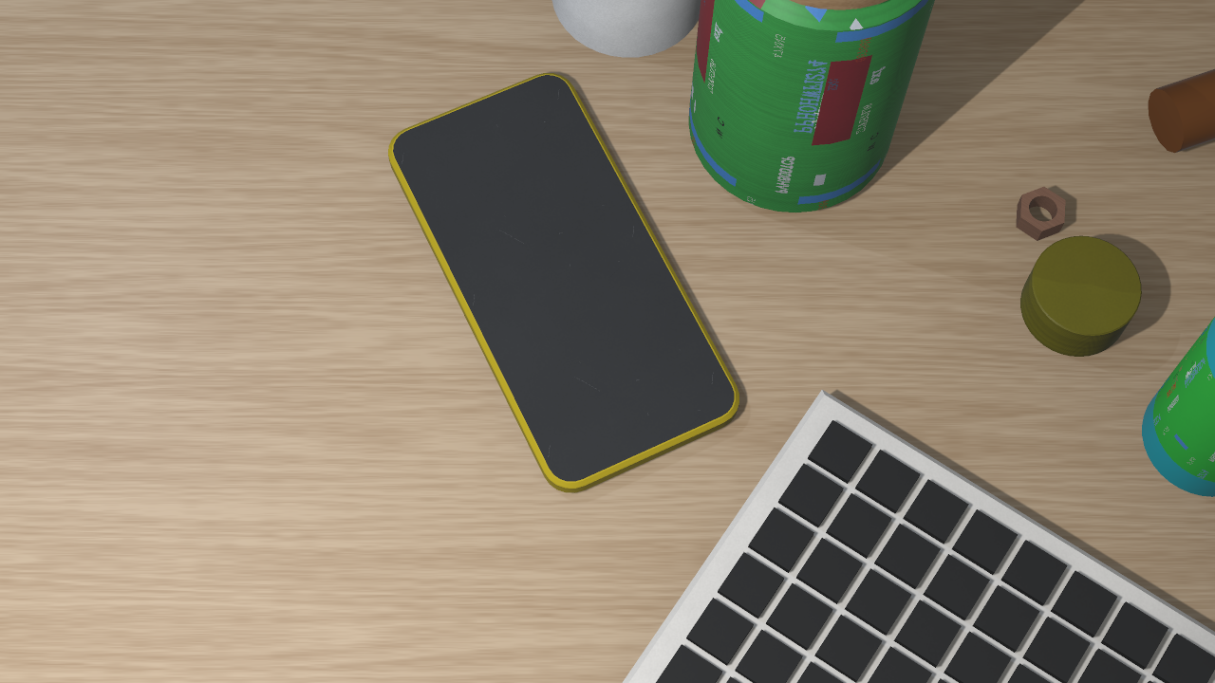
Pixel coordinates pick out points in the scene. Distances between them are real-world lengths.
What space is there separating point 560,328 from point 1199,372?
21.7 centimetres

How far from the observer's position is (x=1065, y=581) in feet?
2.11

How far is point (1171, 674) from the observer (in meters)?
0.63

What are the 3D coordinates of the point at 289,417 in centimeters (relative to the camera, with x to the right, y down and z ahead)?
(-11.2, 2.7, 67.7)

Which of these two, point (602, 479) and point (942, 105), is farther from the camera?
point (942, 105)

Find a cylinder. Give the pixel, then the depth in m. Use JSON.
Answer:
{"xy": [1080, 296], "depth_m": 0.677}

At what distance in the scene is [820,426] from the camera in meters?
0.66

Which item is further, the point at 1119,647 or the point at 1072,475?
the point at 1072,475

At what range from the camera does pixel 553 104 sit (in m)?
0.72

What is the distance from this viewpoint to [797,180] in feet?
2.23

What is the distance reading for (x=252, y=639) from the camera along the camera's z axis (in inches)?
25.42

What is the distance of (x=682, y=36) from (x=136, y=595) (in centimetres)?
29.0

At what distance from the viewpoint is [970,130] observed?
72.5cm

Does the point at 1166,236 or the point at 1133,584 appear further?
the point at 1166,236

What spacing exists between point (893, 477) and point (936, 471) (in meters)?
0.02

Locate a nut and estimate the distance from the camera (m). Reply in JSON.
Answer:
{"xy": [1045, 202], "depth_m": 0.709}

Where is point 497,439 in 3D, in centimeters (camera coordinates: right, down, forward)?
(-3.8, 3.4, 67.5)

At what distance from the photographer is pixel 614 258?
0.69 m

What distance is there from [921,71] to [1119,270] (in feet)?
0.37
